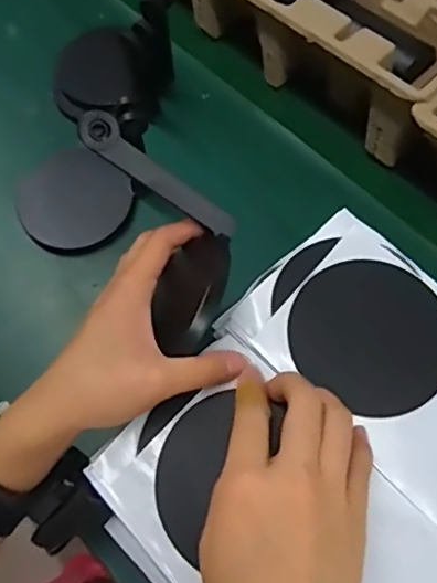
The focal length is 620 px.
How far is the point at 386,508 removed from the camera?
330mm

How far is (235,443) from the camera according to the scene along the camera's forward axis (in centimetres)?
30.6

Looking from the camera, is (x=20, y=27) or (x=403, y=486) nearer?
(x=403, y=486)

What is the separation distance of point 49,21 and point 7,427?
467 millimetres

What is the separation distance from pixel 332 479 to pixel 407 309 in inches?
5.25

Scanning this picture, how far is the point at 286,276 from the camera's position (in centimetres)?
39.0

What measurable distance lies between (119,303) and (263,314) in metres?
0.091

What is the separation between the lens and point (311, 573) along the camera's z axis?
0.893 ft

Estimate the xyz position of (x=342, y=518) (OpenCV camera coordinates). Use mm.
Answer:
(55, 98, 284)

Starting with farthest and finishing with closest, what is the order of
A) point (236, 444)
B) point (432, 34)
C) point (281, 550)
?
point (432, 34) > point (236, 444) > point (281, 550)

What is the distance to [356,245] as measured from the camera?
39.6 centimetres

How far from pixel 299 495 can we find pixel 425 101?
1.001 feet

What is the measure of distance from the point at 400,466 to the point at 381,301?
95 millimetres

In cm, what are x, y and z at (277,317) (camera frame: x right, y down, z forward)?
(3.6, 1.5, 38.1)

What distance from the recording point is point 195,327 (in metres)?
0.341

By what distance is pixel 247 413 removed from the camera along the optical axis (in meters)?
0.316

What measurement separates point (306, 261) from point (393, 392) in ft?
0.310

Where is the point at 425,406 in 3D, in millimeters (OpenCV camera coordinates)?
(116, 64, 357)

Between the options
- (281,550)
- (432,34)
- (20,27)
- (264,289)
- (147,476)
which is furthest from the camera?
(20,27)

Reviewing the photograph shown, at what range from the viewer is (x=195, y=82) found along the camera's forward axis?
23.24 inches

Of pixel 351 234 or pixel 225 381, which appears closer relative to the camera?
pixel 225 381

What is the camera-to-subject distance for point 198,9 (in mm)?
589

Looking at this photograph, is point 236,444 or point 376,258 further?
point 376,258
